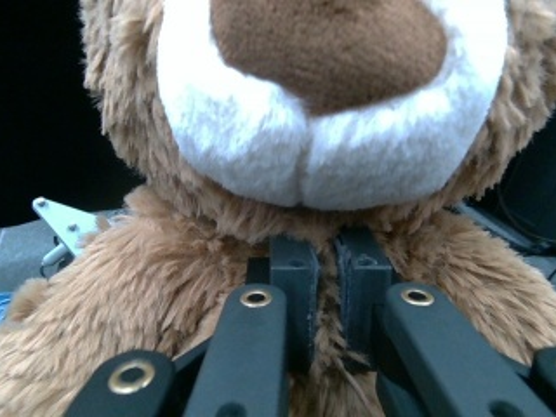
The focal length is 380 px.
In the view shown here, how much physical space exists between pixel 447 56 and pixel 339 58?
2.3 centimetres

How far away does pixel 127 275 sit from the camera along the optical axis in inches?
4.01

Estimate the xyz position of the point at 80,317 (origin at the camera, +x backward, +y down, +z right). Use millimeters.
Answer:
(-93, 27, -48)

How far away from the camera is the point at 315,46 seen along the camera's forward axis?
7.6cm

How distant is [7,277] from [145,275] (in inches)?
64.96

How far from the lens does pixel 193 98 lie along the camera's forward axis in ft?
0.268

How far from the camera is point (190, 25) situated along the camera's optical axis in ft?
0.265

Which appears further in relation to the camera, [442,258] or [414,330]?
[442,258]

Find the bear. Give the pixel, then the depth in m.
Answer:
(304, 105), 0.080 m

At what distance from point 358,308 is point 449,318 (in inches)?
0.85

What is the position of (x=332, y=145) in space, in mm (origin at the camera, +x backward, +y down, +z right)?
(-81, -14, 12)

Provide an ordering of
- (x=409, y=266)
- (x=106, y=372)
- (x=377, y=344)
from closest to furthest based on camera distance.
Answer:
(x=106, y=372) < (x=377, y=344) < (x=409, y=266)

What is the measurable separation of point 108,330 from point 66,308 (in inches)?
0.53

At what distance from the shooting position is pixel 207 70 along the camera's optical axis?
8.0cm

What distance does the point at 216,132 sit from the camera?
83 mm

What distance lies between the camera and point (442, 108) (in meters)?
0.079

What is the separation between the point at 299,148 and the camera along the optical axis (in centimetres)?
8.2

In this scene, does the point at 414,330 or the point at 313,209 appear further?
the point at 313,209
